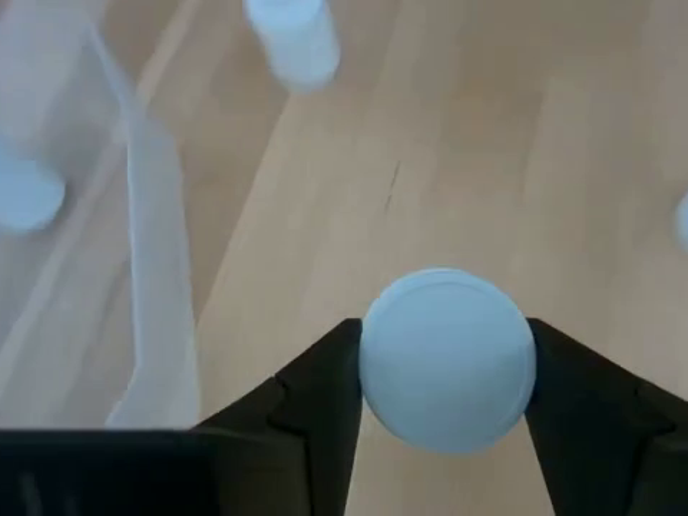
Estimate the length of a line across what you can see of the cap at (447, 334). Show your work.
Real size ~ 3.9 cm
Endpoints: (447, 268), (447, 452)
Apparent size = 452 - 268 = 184 px
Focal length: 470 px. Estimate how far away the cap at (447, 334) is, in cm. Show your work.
Depth = focal length * real size / apparent size = 470 * 3.9 / 184 = 10.0 cm
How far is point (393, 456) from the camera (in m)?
0.205
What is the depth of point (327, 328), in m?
0.225
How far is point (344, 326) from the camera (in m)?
0.101
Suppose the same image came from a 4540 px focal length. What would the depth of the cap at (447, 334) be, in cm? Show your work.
Depth = focal length * real size / apparent size = 4540 * 3.9 / 184 = 96.2 cm
